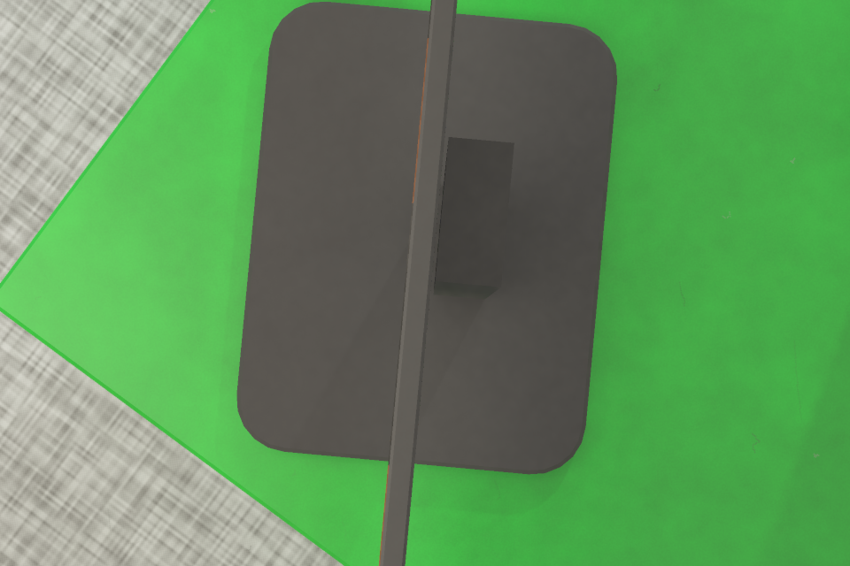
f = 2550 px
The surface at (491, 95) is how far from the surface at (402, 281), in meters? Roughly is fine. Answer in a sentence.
As the crow flies, the surface at (402, 281) to the surface at (491, 95) is 0.1 m.
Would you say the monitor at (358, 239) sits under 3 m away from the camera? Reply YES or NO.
YES
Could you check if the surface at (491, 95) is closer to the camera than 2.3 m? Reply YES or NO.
YES
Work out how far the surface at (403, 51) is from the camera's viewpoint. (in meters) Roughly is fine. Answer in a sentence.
The surface at (403, 51) has a depth from the camera of 1.2 m.
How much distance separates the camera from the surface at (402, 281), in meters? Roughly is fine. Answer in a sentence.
By my estimate, the surface at (402, 281) is 1.2 m from the camera.
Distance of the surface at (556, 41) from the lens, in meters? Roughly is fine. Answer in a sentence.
In this image, the depth of the surface at (556, 41) is roughly 1.2 m.
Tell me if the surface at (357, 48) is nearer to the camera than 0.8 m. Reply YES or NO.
NO
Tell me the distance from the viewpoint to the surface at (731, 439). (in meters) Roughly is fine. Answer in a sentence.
The camera is separated from the surface at (731, 439) by 1.2 m.
